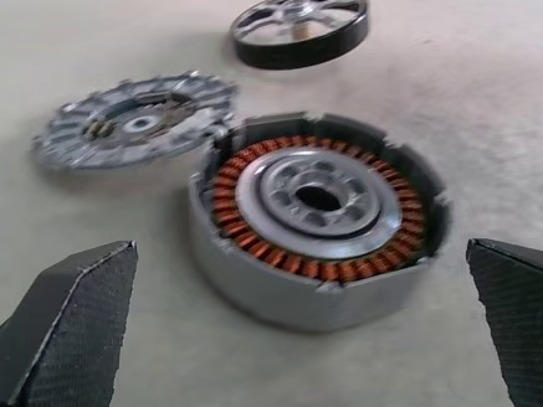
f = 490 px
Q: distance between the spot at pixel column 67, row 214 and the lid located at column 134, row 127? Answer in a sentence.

The distance separating the spot at pixel column 67, row 214 and the lid located at column 134, row 127 is roughly 0.043 metres.

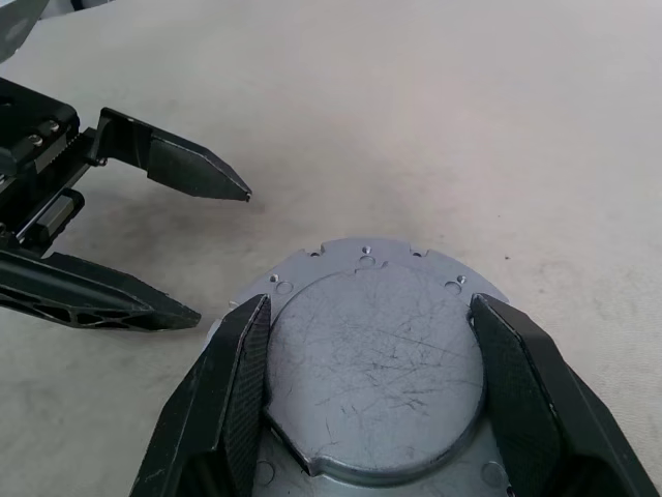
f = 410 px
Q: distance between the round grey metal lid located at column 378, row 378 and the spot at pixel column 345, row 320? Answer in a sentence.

The distance separating the round grey metal lid located at column 378, row 378 and the spot at pixel column 345, row 320 is roughly 0.017 metres.

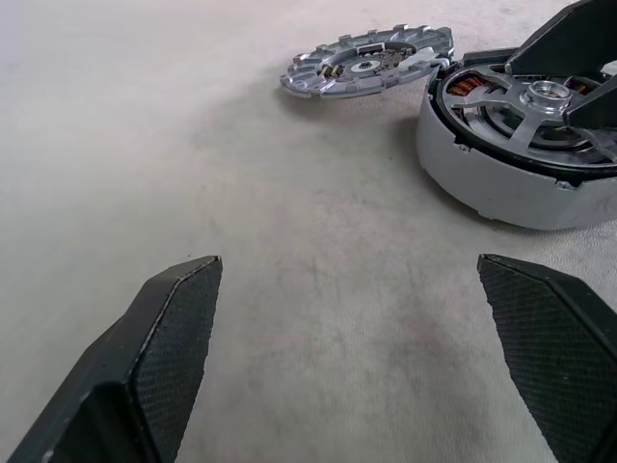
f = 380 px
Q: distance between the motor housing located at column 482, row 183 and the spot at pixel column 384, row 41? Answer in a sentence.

The distance separating the motor housing located at column 482, row 183 and the spot at pixel column 384, row 41 is roughly 0.109 metres.

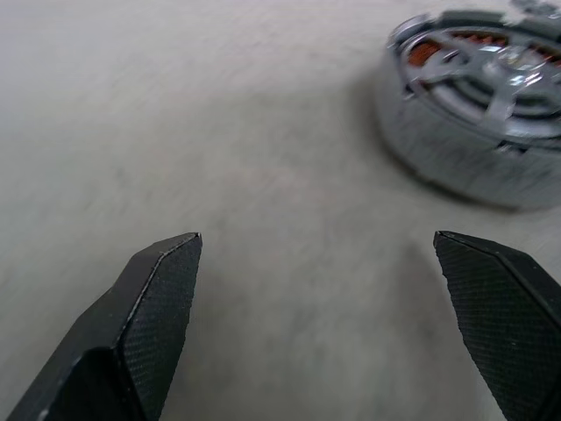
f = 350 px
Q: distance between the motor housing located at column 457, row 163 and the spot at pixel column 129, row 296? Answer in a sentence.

The distance separating the motor housing located at column 457, row 163 and the spot at pixel column 129, row 296 is roughly 0.100 metres.

